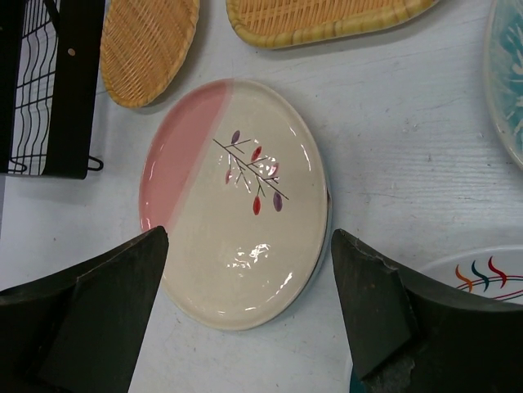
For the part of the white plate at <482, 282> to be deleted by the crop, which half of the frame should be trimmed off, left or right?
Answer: Right
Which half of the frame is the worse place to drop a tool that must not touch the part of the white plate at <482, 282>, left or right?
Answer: Right
